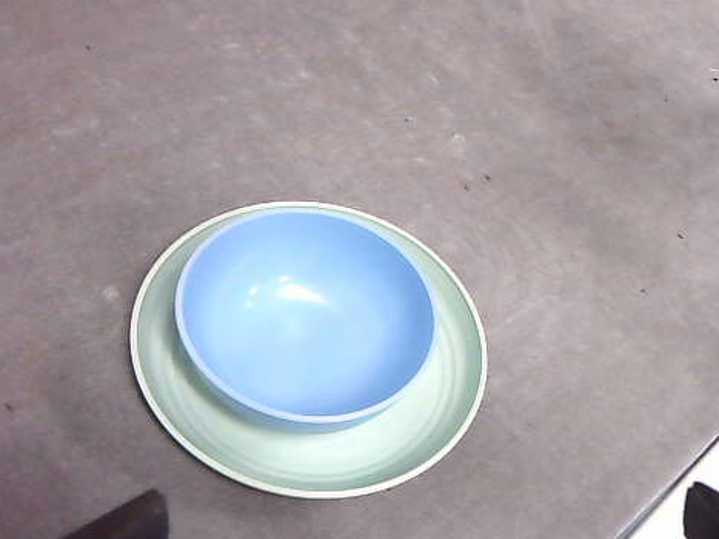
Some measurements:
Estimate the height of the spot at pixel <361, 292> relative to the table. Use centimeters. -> Around 1.6 centimeters.
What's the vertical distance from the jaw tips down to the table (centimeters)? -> Around 24.3 centimeters.
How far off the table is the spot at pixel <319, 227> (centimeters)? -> Around 4.3 centimeters.
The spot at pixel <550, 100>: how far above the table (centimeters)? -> Around 0.0 centimeters.
